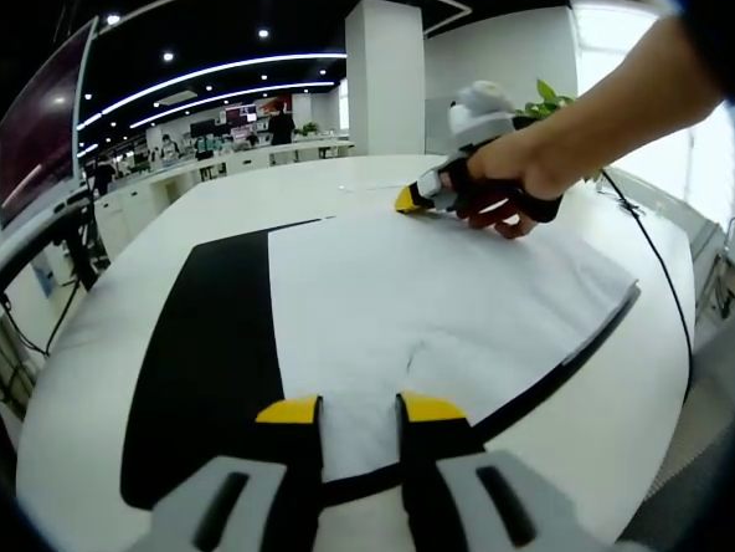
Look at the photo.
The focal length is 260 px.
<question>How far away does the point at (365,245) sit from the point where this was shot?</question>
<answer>~26.4cm</answer>
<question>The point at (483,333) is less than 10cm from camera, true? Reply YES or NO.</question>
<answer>NO</answer>
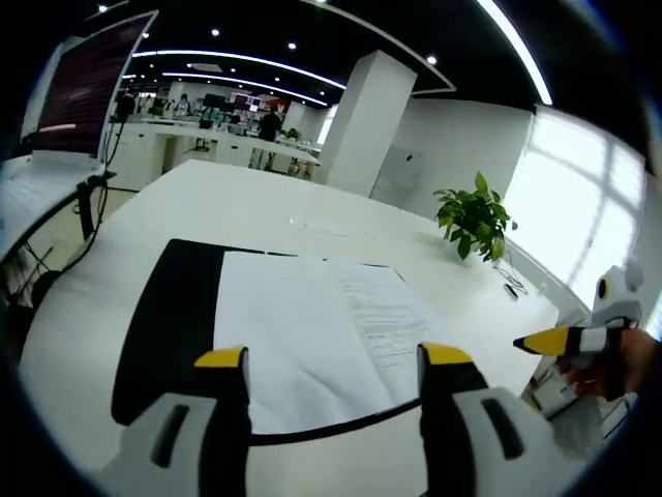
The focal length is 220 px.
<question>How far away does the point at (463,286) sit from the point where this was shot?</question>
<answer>~59.5cm</answer>
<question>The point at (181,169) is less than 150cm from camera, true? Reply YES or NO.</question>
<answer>YES</answer>
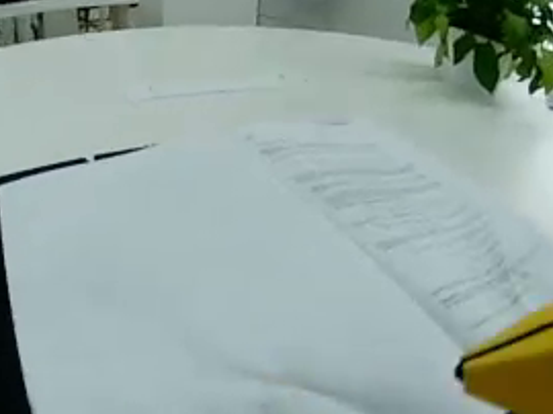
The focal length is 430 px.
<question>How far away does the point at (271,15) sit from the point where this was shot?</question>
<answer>~355.4cm</answer>
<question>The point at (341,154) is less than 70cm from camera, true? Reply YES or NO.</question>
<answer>YES</answer>
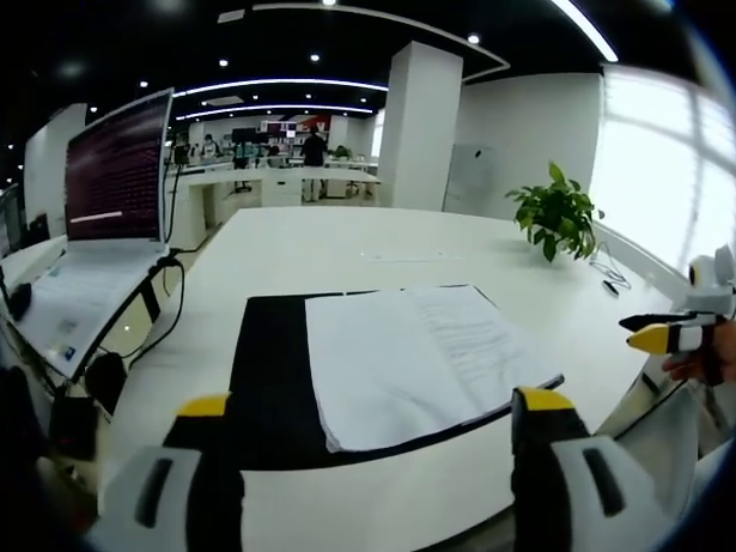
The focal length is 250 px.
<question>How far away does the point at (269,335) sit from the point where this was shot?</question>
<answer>~35.9cm</answer>
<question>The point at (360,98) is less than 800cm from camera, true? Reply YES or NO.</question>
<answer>YES</answer>
